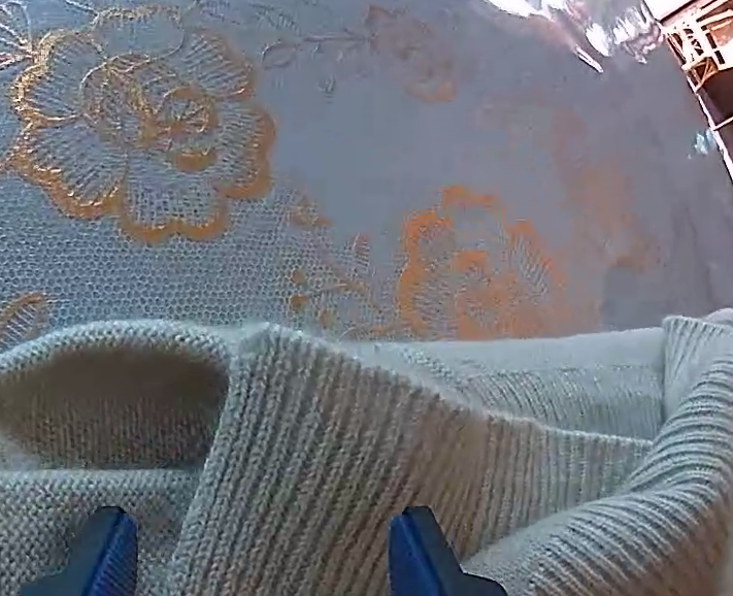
Query: Say the depth of the spot at (97,458).
Result: 11.5 centimeters
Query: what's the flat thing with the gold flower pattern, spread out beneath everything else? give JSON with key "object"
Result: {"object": "tablecloth or similar covering"}
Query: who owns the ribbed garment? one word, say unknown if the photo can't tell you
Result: Unknown
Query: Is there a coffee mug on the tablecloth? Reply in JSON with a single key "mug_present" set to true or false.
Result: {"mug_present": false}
